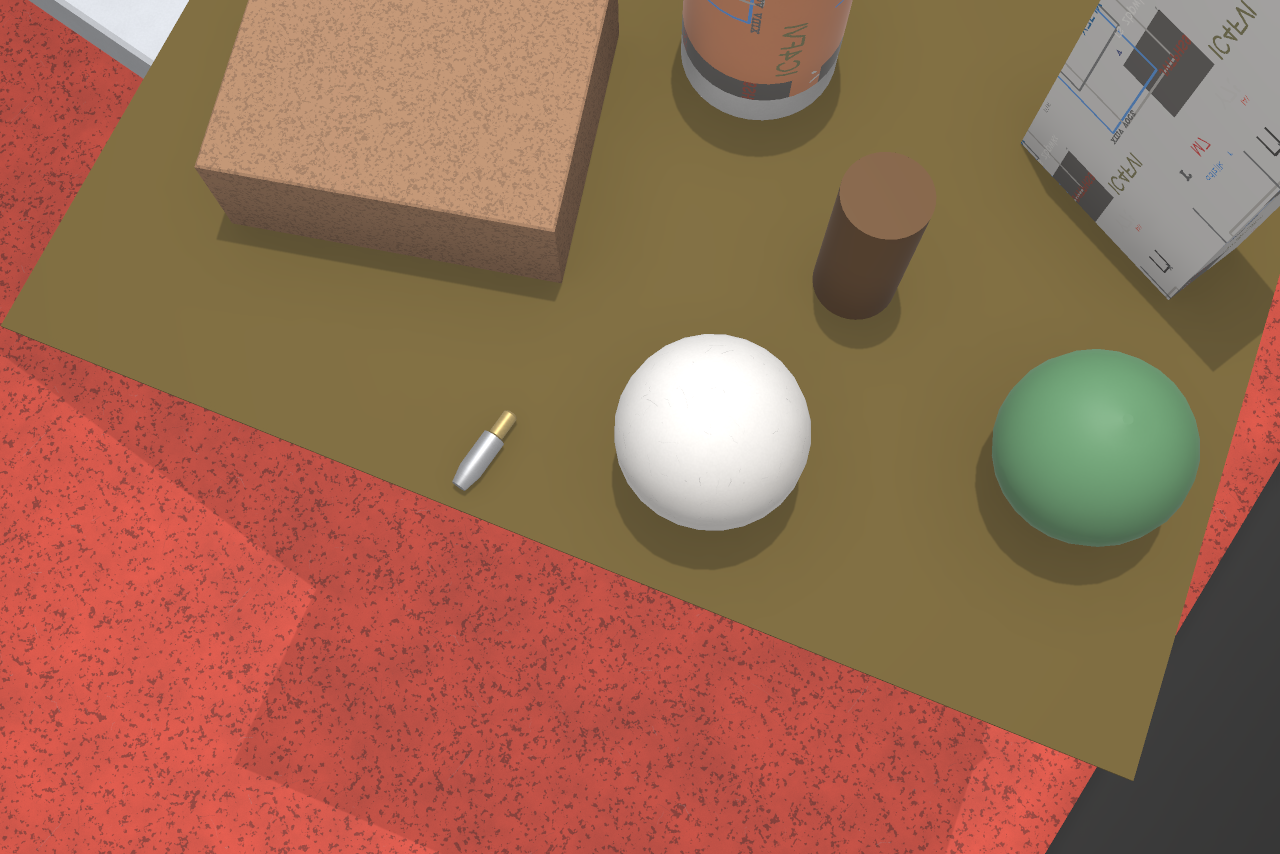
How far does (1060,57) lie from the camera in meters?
0.532

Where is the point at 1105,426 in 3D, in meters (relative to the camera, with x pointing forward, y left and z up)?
(0.419, -0.146, 0.000)

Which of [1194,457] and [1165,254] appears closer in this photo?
[1194,457]

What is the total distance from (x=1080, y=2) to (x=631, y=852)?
2.907 feet

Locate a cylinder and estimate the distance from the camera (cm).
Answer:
[872, 234], 43.2 cm

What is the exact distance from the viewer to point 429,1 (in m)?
0.485

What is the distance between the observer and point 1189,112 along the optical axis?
1.401 feet

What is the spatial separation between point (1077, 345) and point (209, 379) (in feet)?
1.060

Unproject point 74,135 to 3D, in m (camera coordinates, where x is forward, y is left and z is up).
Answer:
(1.409, 0.599, 0.309)

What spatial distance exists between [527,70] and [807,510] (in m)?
0.187

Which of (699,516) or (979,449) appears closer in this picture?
(699,516)

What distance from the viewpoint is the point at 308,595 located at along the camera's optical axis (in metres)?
1.269

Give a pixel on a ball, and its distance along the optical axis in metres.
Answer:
[712,432], 0.418 metres

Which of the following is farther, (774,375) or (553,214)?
(553,214)

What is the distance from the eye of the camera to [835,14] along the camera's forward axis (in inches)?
18.49

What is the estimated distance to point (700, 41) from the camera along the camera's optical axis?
49.3 centimetres

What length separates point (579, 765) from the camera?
4.017ft

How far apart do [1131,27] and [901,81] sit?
11.6cm

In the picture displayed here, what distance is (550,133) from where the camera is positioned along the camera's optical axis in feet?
1.539
